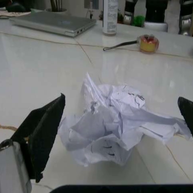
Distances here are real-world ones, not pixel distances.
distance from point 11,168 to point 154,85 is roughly 25.6 cm
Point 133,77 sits 27.9 cm from the camera.
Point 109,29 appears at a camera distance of 45.9 cm.
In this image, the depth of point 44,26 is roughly 47.0 cm.
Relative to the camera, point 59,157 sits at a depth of 15.7 cm.
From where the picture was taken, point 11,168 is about 6.2 cm away.
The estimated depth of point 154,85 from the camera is 25.9 cm.
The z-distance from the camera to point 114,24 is 45.6 cm.
